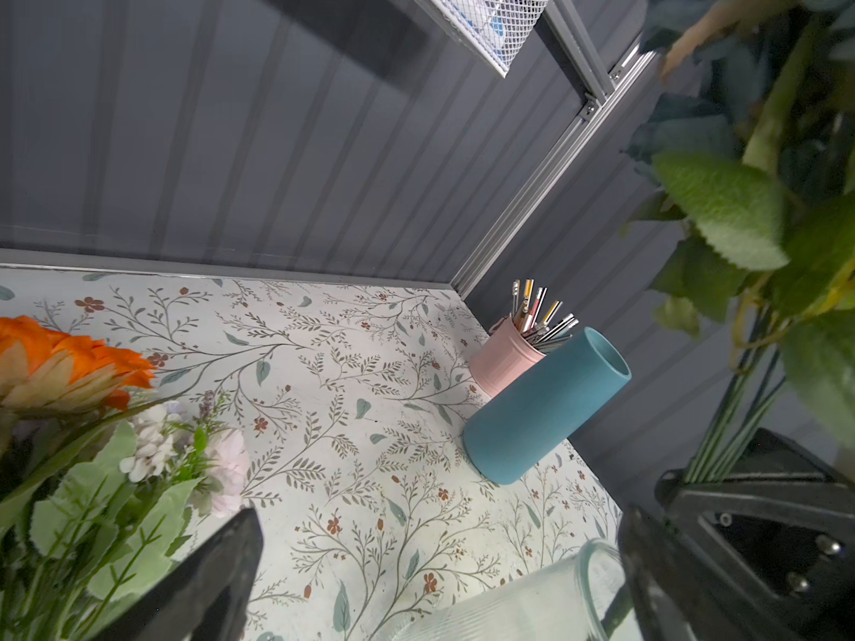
How far to go forward till I'm level with the orange sunflower?
=> Around 6.8 cm forward.
How far forward must the end effector still travel before its fingertips come level with the vase at <557, 395>?
=> 25.7 cm in the pointing direction.
How far apart sideways are the gripper tips and the vase at <557, 395>, and in what direction?
=> Best guess: 13.2 cm right.
Tell me whether the orange sunflower sits left of the fingers. Reply YES or NO.
=> YES.
